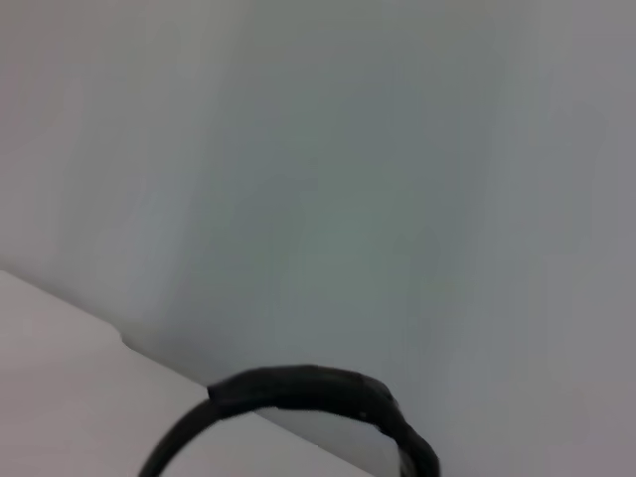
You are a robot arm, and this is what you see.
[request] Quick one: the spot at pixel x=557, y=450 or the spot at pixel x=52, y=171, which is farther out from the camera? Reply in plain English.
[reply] For the spot at pixel x=52, y=171 versus the spot at pixel x=557, y=450, the deeper object is the spot at pixel x=52, y=171.
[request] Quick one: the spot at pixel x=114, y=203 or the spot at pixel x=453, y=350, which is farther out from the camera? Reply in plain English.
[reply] For the spot at pixel x=453, y=350 versus the spot at pixel x=114, y=203, the deeper object is the spot at pixel x=114, y=203.
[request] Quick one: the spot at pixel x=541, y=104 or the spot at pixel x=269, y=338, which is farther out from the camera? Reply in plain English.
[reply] For the spot at pixel x=269, y=338 versus the spot at pixel x=541, y=104, the deeper object is the spot at pixel x=269, y=338.
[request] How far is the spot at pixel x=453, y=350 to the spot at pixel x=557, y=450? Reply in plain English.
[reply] The distance from the spot at pixel x=453, y=350 to the spot at pixel x=557, y=450 is 9.4cm.
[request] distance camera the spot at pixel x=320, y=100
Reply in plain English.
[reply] The spot at pixel x=320, y=100 lies at roughly 50.5cm from the camera.
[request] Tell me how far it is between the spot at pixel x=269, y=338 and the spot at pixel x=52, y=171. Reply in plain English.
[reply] As the crow flies, the spot at pixel x=269, y=338 to the spot at pixel x=52, y=171 is 33.6cm.
